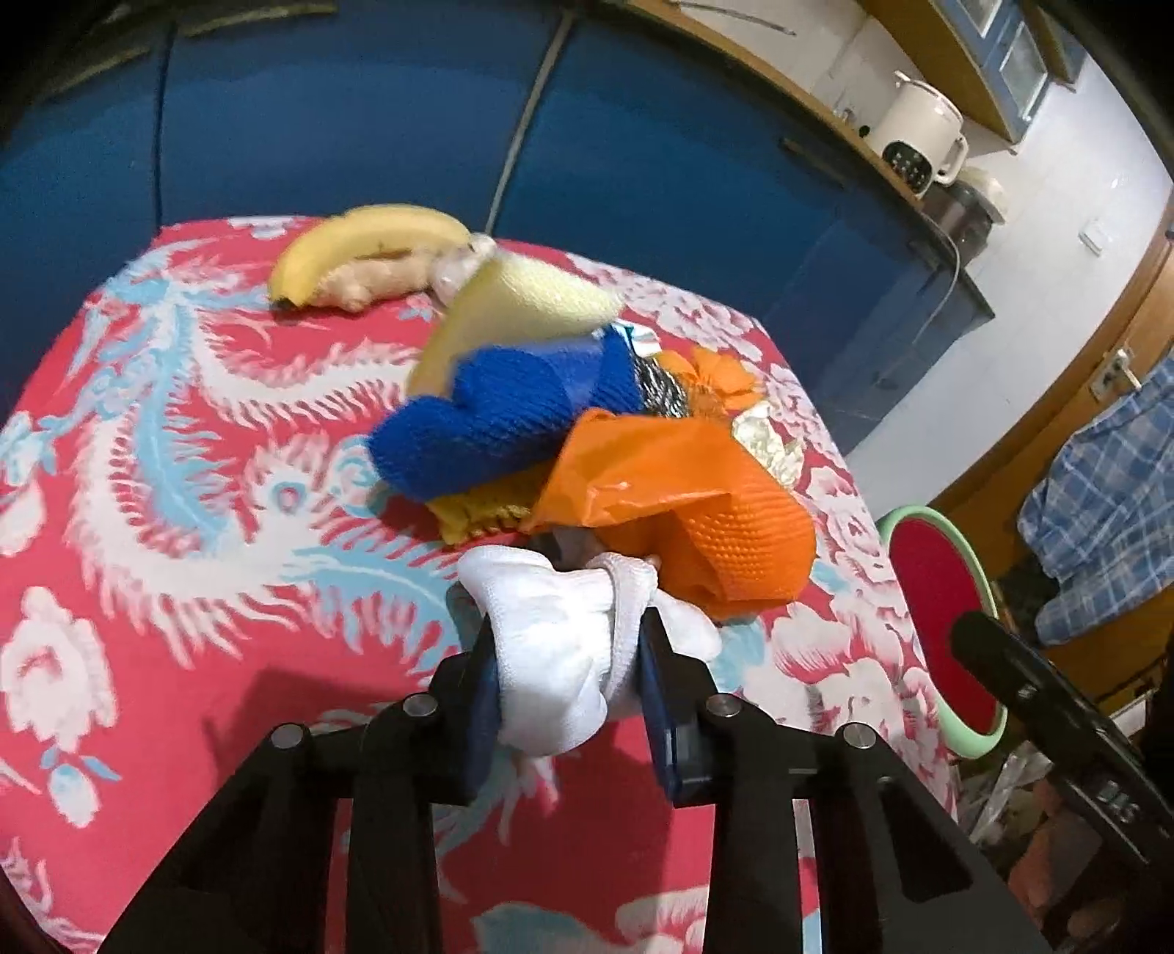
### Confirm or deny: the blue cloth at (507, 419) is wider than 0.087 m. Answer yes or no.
No

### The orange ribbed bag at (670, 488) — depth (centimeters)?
11.9 cm

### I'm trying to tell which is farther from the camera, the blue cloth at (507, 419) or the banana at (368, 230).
The banana

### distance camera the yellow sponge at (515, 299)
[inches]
5.0 in

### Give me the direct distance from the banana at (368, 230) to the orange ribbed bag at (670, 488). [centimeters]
24.4 cm

